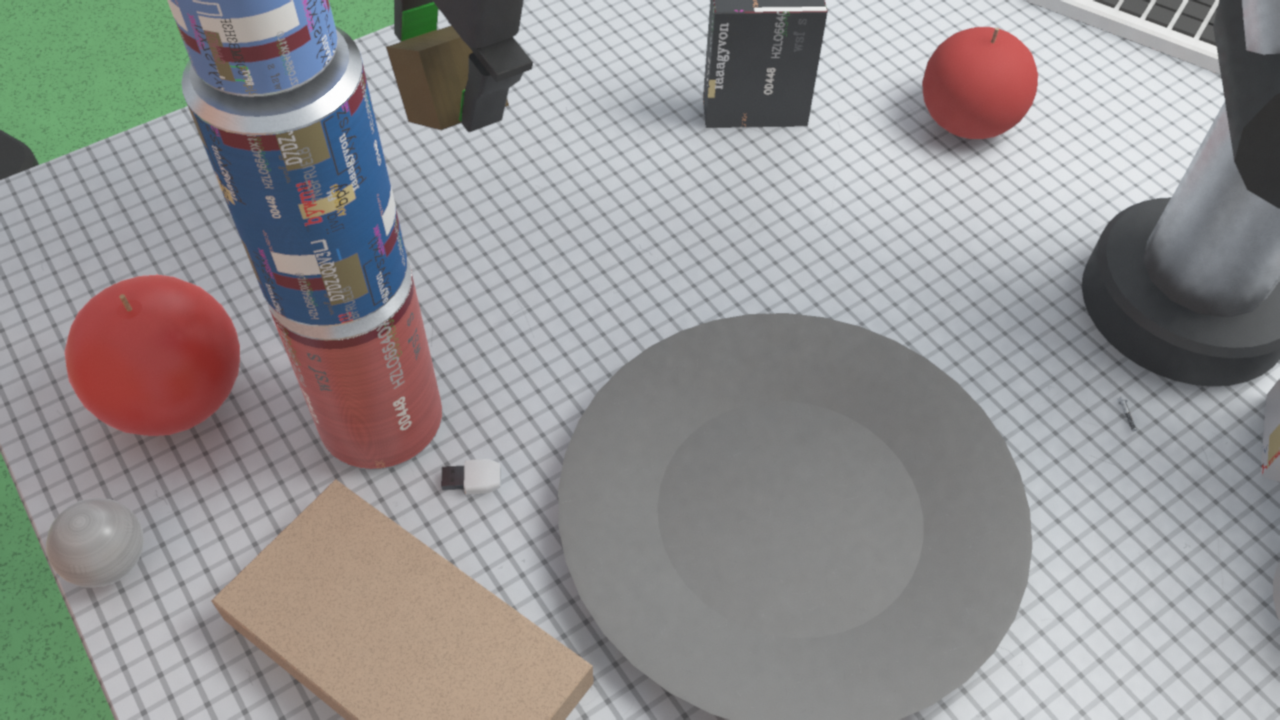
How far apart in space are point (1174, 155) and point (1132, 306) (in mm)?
175

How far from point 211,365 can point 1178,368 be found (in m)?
0.513

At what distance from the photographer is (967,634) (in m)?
0.546

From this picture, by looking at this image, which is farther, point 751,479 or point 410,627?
point 751,479

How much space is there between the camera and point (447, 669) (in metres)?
0.524

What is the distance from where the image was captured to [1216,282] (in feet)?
2.013

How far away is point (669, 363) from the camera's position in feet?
2.083

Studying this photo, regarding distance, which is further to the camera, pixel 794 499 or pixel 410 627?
pixel 794 499

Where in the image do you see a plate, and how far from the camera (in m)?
[794,521], 0.592 m

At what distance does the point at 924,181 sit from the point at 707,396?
223mm

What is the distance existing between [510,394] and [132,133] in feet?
1.074

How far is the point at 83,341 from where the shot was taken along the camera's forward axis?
57.0 centimetres

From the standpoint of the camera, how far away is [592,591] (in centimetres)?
55.4

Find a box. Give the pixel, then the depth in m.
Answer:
(394, 624), 0.536 m

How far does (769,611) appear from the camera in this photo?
1.848ft

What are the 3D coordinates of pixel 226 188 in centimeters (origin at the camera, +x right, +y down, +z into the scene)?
(-16.0, -6.6, 45.0)

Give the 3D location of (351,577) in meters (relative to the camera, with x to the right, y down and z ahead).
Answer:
(-0.136, 0.103, 0.549)

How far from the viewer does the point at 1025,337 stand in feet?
2.189

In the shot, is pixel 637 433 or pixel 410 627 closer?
pixel 410 627
